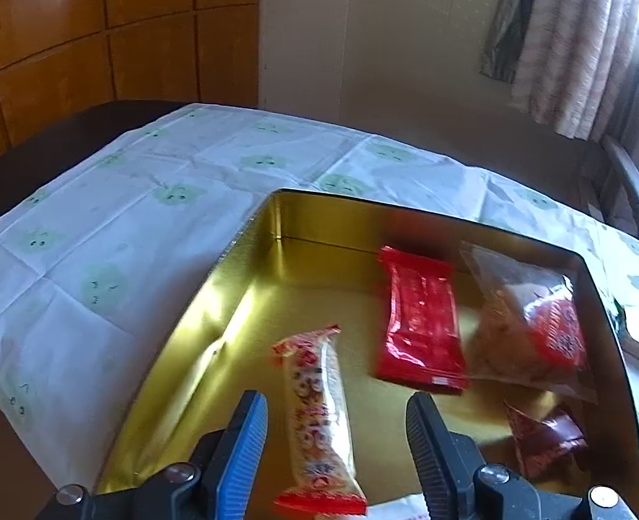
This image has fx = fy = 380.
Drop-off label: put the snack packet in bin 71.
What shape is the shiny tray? Rectangular with rounded corners
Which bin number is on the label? The label says bin 71.
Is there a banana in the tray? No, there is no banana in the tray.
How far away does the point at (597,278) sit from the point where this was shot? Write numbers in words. Thirty-four centimetres.
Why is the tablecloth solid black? It's white with green faces
